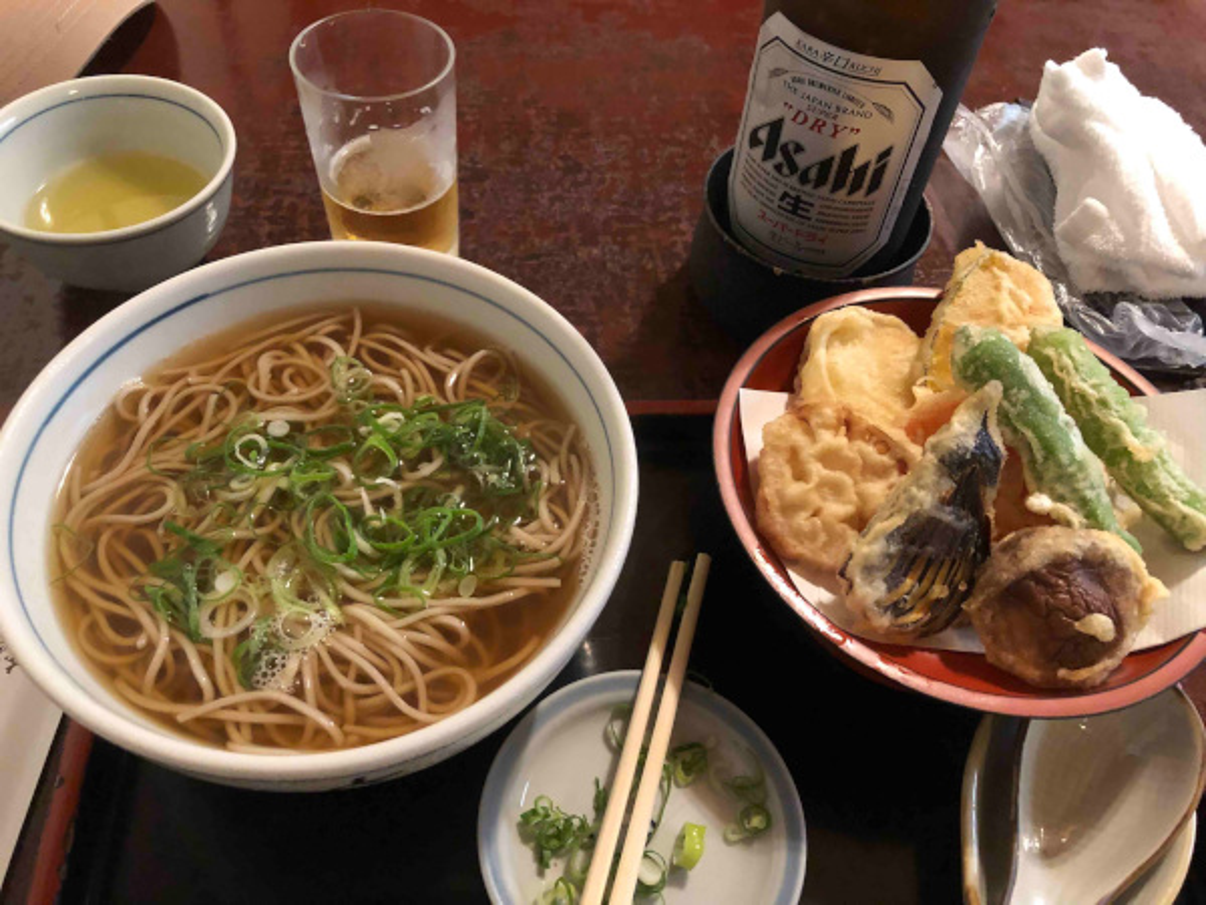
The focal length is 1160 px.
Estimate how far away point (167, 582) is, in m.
0.357
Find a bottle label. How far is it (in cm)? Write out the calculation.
Location: (825, 151)
Edge pixels: (798, 270), (847, 51)
Apparent size = √((847 − 798)² + (270 − 51)²) = 224 px
True size ≈ 8.0 cm
Depth = focal length × true size ÷ apparent size = 1160 × 8.0 ÷ 224 = 41.4 cm
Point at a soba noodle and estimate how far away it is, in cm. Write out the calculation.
Location: (322, 533)
Edge pixels: (57, 582), (591, 481)
Apparent size = √((591 − 57)² + (582 − 481)²) = 543 px
True size ≈ 17.2 cm
Depth = focal length × true size ÷ apparent size = 1160 × 17.2 ÷ 543 = 36.7 cm
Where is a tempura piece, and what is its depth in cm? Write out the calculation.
Location: (931, 527)
Edge pixels: (883, 632), (999, 385)
Apparent size = √((999 − 883)² + (632 − 385)²) = 273 px
True size ≈ 8.5 cm
Depth = focal length × true size ÷ apparent size = 1160 × 8.5 ÷ 273 = 36.1 cm
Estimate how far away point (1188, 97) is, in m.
0.607
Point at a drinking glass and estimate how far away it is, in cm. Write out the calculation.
Location: (382, 125)
Edge pixels: (356, 13), (409, 244)
Apparent size = √((409 − 356)² + (244 − 13)²) = 237 px
True size ≈ 9.3 cm
Depth = focal length × true size ÷ apparent size = 1160 × 9.3 ÷ 237 = 45.5 cm
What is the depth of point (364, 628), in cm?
36.0
